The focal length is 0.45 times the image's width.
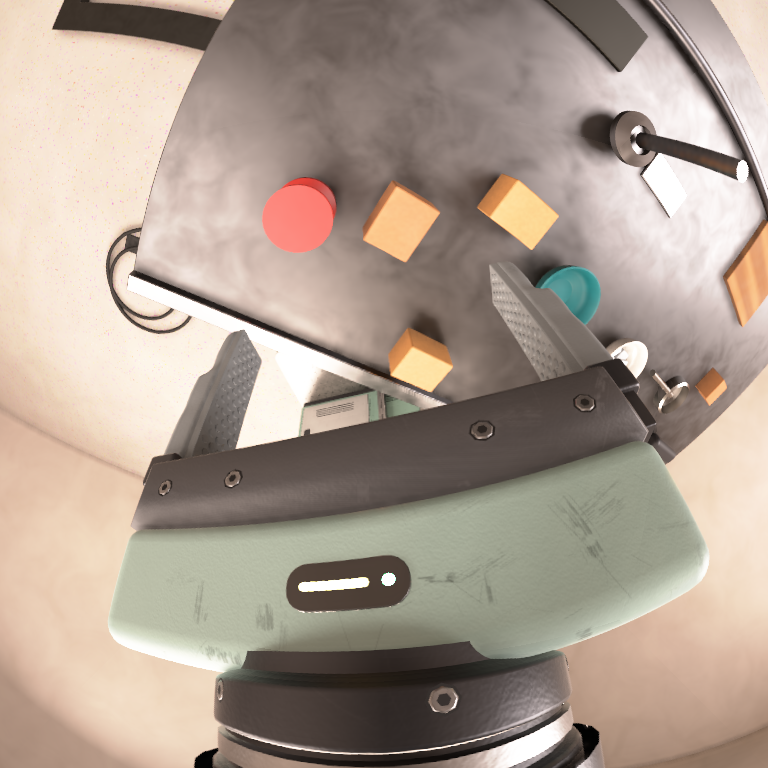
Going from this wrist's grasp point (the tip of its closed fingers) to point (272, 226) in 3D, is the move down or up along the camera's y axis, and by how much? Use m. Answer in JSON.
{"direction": "up", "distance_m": 0.114}

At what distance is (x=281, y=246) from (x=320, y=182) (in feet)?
0.261

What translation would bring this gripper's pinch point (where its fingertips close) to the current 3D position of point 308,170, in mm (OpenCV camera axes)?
(-69, -186, 154)

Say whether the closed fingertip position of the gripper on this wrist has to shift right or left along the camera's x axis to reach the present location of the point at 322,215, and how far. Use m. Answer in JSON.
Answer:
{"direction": "left", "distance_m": 0.048}

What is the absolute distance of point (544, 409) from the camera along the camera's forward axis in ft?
0.196

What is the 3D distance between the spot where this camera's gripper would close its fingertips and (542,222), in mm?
270

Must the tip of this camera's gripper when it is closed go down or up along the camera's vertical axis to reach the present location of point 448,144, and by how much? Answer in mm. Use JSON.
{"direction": "up", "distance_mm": 212}

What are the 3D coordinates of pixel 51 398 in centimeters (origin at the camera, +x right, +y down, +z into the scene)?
(-203.6, 8.9, 144.5)

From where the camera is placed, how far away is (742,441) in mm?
1595

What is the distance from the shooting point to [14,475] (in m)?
1.305

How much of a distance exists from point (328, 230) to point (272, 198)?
0.061 m

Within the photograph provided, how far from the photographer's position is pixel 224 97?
237 mm

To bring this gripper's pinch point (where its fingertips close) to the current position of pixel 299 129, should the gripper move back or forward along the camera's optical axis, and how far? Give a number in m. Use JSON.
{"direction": "forward", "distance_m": 0.123}

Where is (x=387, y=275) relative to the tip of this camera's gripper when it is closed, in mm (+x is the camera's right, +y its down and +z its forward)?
(11, -94, 241)

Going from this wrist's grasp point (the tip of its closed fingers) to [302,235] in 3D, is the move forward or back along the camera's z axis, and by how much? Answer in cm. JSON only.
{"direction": "forward", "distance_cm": 14.8}

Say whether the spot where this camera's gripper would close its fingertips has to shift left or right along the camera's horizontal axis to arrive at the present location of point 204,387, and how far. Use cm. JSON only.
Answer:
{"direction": "left", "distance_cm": 6.0}

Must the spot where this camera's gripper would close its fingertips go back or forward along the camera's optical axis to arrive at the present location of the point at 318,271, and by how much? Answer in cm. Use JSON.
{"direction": "forward", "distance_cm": 23.1}

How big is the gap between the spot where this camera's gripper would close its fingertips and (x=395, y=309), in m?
0.280

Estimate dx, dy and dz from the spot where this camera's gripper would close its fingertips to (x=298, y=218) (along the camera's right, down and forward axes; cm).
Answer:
(-7.0, -11.9, 13.7)
